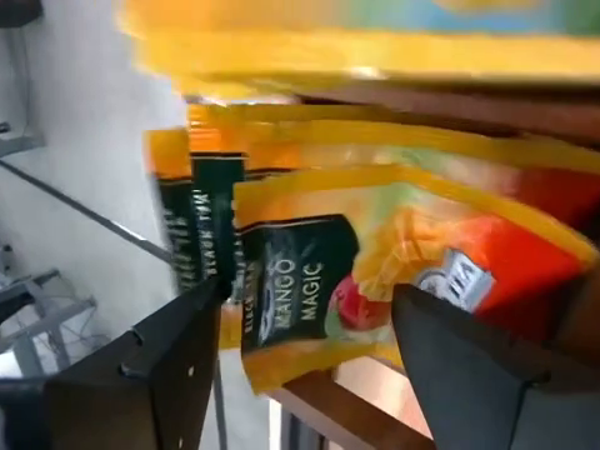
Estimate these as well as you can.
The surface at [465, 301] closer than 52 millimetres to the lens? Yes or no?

no

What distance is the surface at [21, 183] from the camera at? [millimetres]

~2732 millimetres

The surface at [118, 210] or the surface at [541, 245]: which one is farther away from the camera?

the surface at [118, 210]

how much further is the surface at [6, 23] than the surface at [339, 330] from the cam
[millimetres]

~1626 millimetres

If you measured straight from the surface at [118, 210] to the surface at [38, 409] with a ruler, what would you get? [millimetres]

~2220 millimetres

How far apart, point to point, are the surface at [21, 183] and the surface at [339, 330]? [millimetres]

~3301 millimetres

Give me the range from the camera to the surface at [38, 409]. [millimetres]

~33 millimetres

